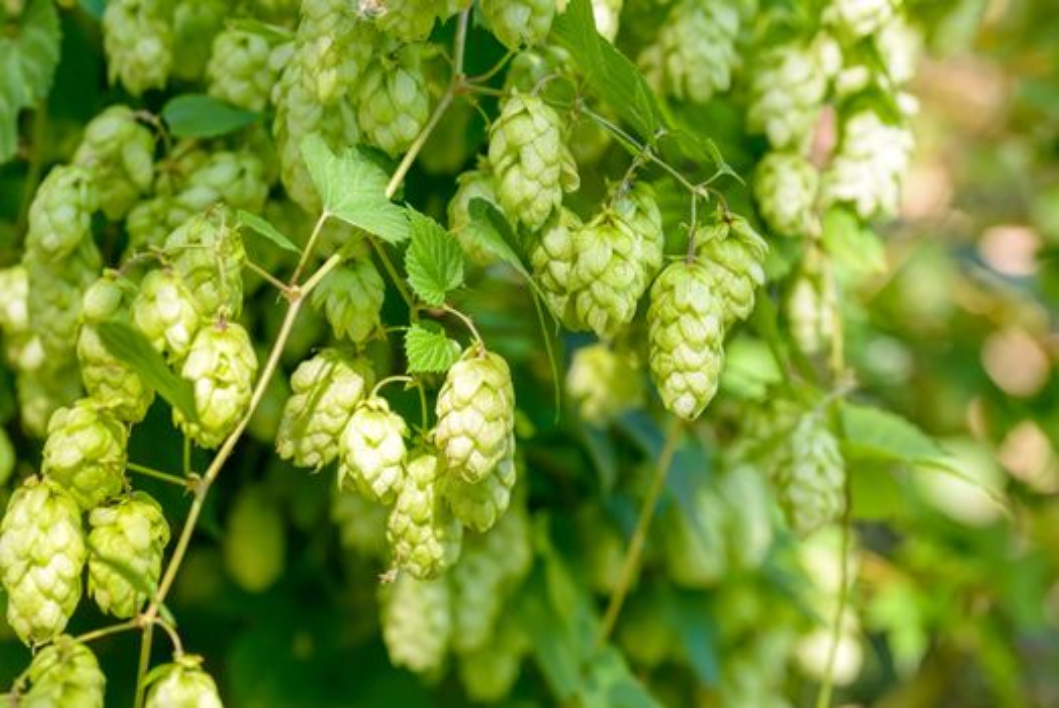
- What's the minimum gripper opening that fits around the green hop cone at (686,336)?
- 1.6 centimeters
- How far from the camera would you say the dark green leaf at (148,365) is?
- 53.6 centimeters
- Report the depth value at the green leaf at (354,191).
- 57.4 centimeters
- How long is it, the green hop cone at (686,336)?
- 3.5 centimeters
